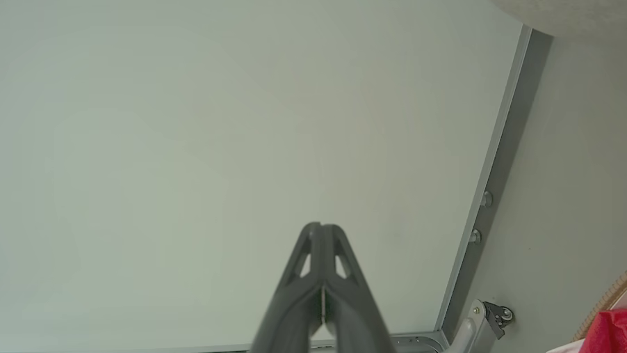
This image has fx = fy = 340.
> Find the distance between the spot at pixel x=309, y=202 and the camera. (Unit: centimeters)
70.3 centimeters
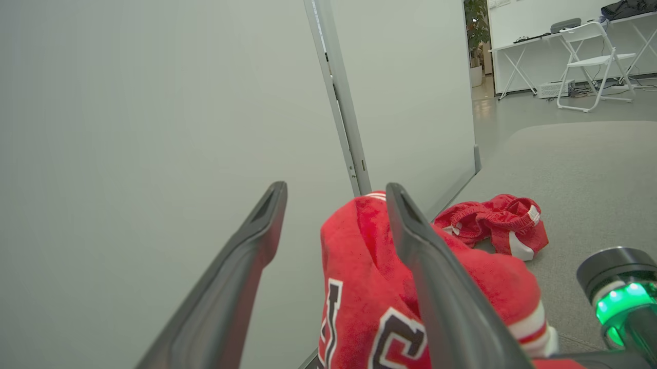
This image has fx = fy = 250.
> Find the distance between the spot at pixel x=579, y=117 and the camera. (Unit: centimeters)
212.5 centimeters
